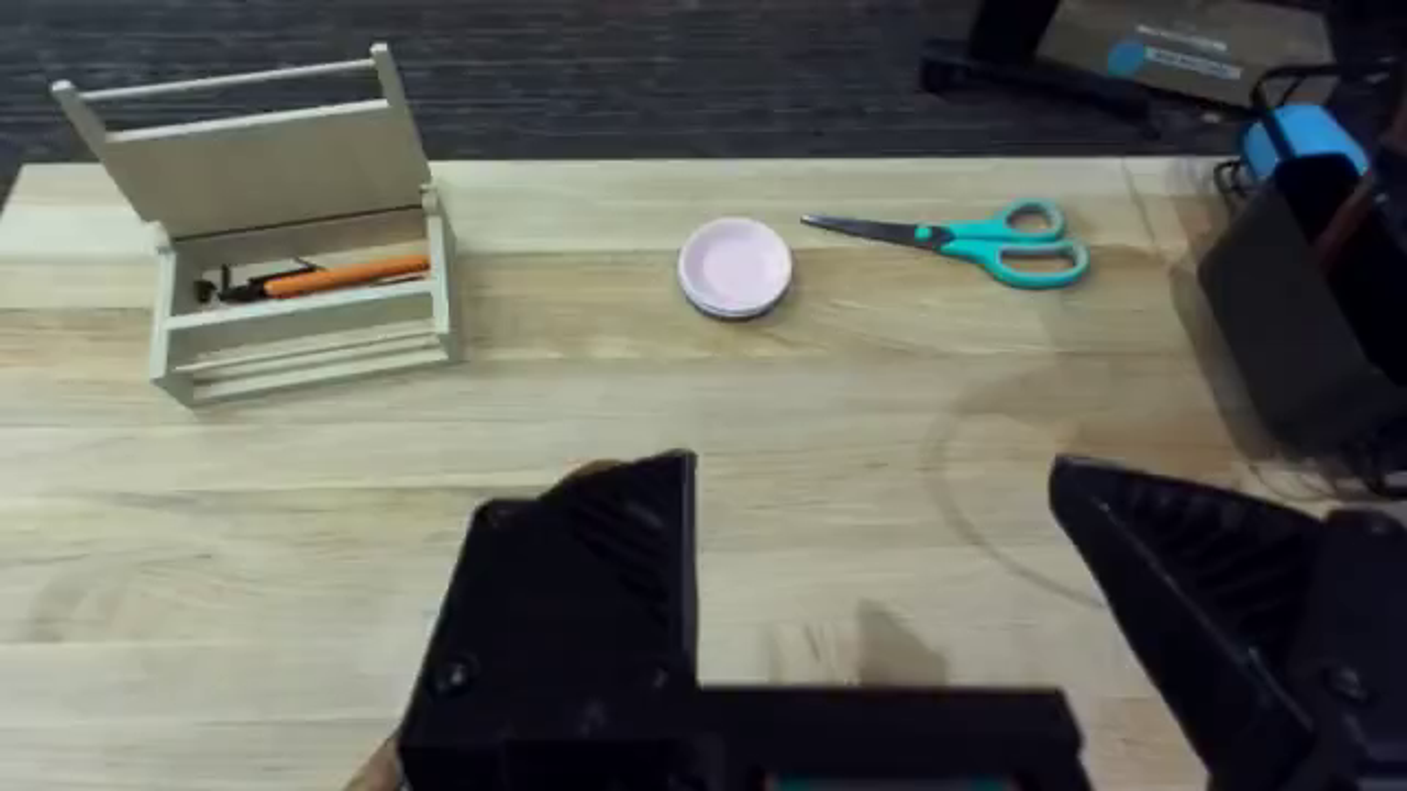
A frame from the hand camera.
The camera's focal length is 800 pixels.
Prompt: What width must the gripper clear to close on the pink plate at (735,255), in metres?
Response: 0.080 metres

